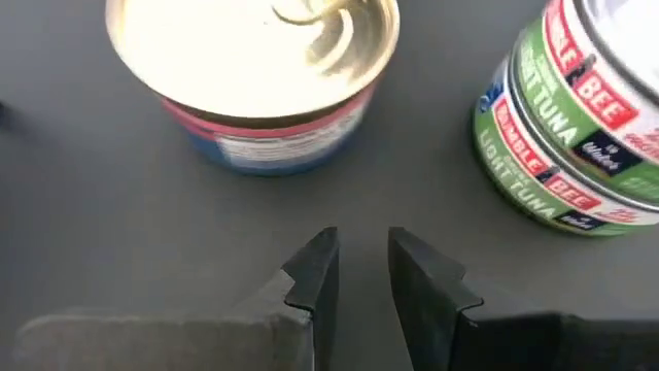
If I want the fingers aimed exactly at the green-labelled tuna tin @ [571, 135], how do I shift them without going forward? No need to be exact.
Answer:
Right: 2 inches / up: 1 inch.
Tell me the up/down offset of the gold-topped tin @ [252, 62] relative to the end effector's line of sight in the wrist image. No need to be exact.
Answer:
Up: 2 inches.
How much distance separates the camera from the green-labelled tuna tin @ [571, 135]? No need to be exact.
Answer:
~4 inches.
